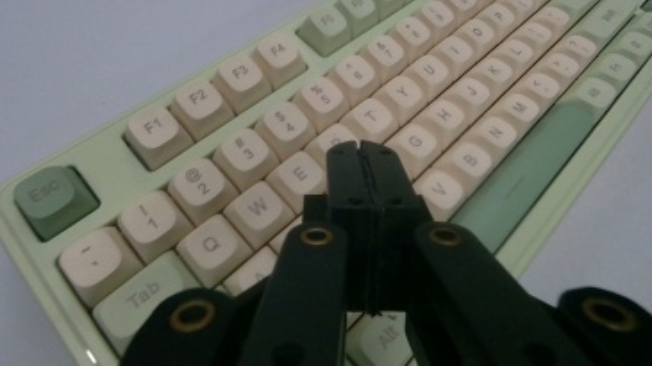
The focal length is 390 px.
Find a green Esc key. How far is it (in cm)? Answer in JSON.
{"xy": [56, 200], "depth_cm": 11.9}
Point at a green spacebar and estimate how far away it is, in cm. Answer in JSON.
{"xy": [495, 209], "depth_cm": 13.8}
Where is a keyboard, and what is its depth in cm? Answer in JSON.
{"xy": [484, 58], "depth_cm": 18.2}
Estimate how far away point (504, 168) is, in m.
0.149
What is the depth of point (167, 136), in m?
0.135
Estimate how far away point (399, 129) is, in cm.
15.8
